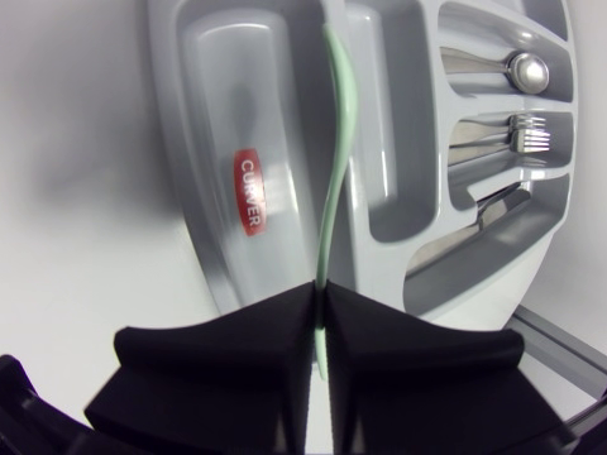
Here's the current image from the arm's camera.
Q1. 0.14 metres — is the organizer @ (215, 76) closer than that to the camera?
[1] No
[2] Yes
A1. 2

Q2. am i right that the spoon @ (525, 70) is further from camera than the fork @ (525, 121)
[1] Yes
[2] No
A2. 2

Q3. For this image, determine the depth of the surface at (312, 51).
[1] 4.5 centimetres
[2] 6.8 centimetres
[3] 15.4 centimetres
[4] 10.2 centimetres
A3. 4

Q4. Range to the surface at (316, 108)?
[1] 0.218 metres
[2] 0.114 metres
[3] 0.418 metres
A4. 2

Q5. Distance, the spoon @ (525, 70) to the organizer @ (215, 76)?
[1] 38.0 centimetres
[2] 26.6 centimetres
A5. 2

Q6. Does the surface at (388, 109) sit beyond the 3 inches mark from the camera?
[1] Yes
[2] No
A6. 1

